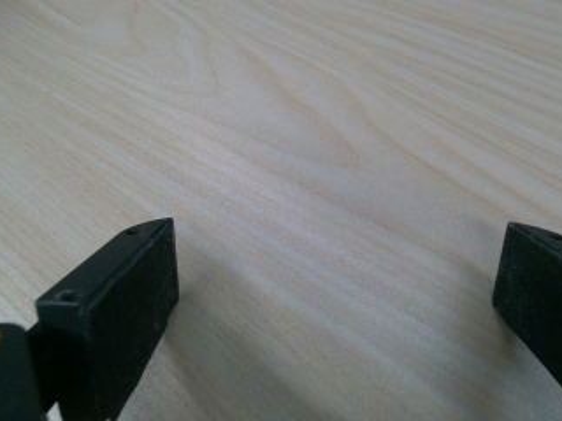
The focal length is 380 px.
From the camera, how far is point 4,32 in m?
0.160

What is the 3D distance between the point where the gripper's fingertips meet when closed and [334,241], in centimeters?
0.3

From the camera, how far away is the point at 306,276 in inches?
4.12

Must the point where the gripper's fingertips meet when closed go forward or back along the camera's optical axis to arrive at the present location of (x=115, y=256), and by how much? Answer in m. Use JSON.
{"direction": "back", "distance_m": 0.042}

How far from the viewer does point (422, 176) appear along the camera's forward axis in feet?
0.386

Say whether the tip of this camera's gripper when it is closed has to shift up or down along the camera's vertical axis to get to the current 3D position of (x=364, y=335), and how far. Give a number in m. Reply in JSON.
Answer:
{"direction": "down", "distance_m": 0.024}

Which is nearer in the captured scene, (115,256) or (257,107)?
(115,256)

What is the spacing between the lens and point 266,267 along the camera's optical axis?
0.107 m

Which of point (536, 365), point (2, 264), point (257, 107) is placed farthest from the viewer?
point (257, 107)

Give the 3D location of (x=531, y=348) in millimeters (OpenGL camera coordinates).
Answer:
(52, -29, -76)

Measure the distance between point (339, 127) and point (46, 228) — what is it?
3.81 inches

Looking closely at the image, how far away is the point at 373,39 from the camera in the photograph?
0.148m

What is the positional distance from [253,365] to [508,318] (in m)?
0.064

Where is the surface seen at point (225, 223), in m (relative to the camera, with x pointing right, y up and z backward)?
(-0.016, -0.004, -0.114)

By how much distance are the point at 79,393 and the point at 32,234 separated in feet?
0.244

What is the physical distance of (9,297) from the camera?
0.107 m

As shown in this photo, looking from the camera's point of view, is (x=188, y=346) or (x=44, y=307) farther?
(x=188, y=346)

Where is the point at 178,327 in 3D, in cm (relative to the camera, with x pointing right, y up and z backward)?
(-2.7, -3.0, -10.0)

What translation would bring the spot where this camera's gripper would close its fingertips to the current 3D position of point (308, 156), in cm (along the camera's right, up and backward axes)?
(-0.5, 2.6, -1.1)

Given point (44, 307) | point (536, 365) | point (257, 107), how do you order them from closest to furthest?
point (44, 307)
point (536, 365)
point (257, 107)

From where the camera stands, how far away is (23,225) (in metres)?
0.117

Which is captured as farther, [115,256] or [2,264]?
[2,264]

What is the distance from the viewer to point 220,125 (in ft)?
0.430

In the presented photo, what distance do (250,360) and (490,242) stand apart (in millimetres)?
74

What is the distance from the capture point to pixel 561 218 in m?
0.108

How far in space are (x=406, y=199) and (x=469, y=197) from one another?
1.9 cm
